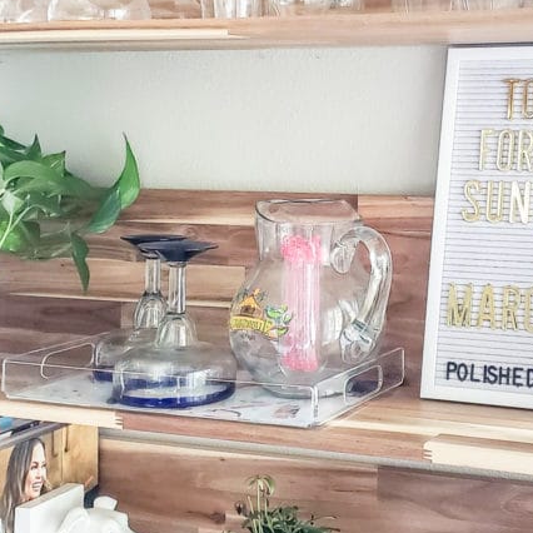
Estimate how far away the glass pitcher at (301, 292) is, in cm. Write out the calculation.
Opposite edges: (308, 199), (308, 386)
Real size ≈ 22.9 cm
Apparent size = 386 − 199 = 187 px
Focal length ≈ 1150 px
Distance from the camera = focal length × real size ÷ apparent size = 1150 × 22.9 ÷ 187 = 140.8 cm
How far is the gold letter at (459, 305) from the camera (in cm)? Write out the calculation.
Opposite edges: (461, 285), (459, 327)
Real size ≈ 5.3 cm
Apparent size = √((461 − 459)² + (327 − 285)²) = 42 px
Distance from the camera = focal length × real size ÷ apparent size = 1150 × 5.3 ÷ 42 = 145.1 cm
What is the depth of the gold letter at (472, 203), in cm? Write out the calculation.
Opposite edges: (470, 179), (470, 222)
Real size ≈ 5.5 cm
Apparent size = 222 − 179 = 43 px
Distance from the camera = focal length × real size ÷ apparent size = 1150 × 5.5 ÷ 43 = 147.1 cm
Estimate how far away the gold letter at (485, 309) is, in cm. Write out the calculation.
Opposite edges: (487, 285), (487, 326)
Real size ≈ 5.2 cm
Apparent size = 326 − 285 = 41 px
Distance from the camera = focal length × real size ÷ apparent size = 1150 × 5.2 ÷ 41 = 145.9 cm
